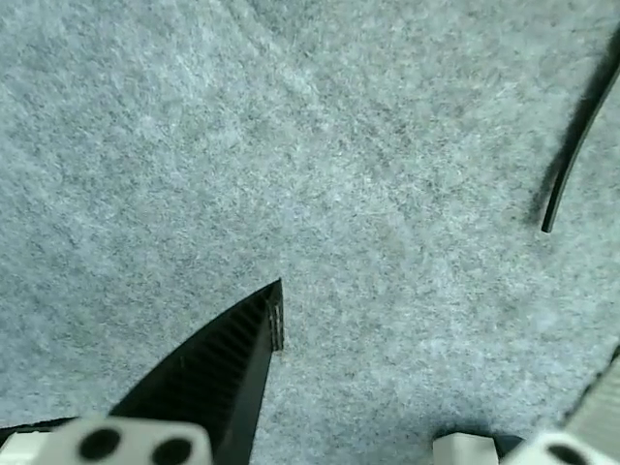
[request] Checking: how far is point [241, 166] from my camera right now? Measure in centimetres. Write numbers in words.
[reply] sixteen centimetres
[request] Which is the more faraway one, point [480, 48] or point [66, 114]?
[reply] point [66, 114]
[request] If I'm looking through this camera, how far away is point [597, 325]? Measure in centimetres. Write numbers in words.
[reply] eighteen centimetres
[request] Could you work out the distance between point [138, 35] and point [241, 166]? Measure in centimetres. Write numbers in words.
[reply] five centimetres
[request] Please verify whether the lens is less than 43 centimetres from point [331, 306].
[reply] yes
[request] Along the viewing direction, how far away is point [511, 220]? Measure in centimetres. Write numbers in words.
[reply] sixteen centimetres
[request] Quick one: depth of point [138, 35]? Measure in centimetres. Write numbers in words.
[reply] fourteen centimetres
